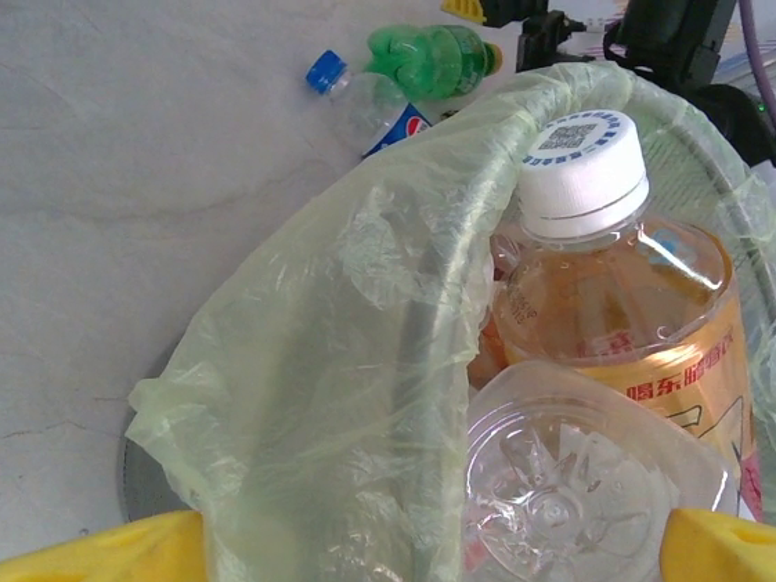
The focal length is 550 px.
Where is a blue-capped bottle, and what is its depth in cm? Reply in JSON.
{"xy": [375, 116], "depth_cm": 43.2}
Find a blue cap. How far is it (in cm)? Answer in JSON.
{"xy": [322, 75], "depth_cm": 41.2}
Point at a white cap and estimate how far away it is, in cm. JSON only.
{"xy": [584, 176], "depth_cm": 11.7}
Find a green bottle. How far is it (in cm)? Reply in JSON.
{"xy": [433, 61], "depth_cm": 45.8}
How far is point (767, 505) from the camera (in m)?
0.269
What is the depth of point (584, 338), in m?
0.134
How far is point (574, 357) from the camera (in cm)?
13.4
